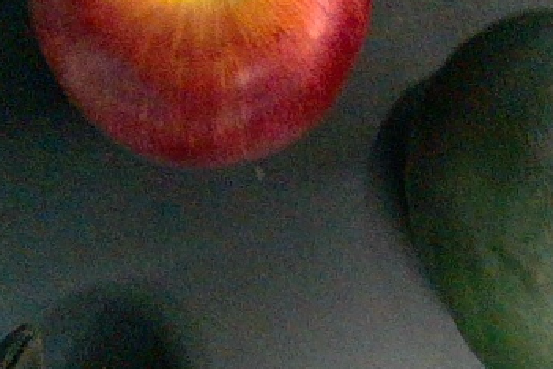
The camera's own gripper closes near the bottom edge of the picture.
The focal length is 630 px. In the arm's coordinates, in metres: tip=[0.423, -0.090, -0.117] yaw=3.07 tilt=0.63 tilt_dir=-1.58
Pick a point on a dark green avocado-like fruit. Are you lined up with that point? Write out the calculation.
Dark green avocado-like fruit: pixel (528, 175)
Where the gripper would land if it went straight down: (285, 317)
Offset right in the picture ≈ 0.053 m
Offset up in the picture ≈ 0.036 m
Picture right, in the arm's axes = (cos(yaw), sin(yaw)) = (cos(3.07), sin(3.07)) = (-0.997, 0.072)
Picture up, in the arm's axes = (-sin(yaw), cos(yaw)) = (-0.072, -0.997)
Move = offset right * picture right + offset up * picture up = 0.053 * (-0.997, 0.072) + 0.036 * (-0.072, -0.997) = (-0.055, -0.032) m
Target = tip + move = (0.423, -0.090) + (-0.055, -0.032) = (0.368, -0.122) m
Distance to move = sqrt((-0.055)^2 + (-0.032)^2) = 0.064 m
Lined up (within 0.02 m)? 0.064 >= 0.02, so no
